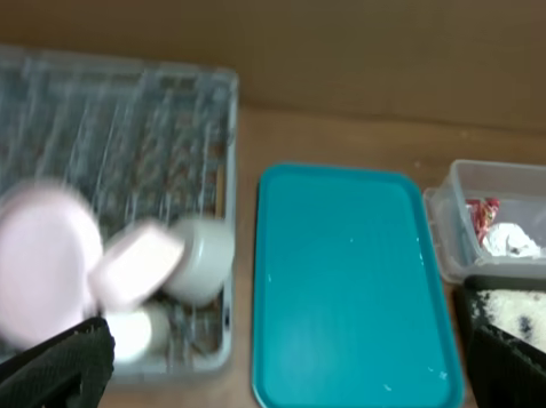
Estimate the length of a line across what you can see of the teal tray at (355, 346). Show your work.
Actual size: about 30.3 cm
Edges: (254, 288), (441, 288)
Apparent size = 441 - 254 = 187 px
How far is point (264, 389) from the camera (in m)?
0.495
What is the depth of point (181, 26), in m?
0.610
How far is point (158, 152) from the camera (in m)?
0.632
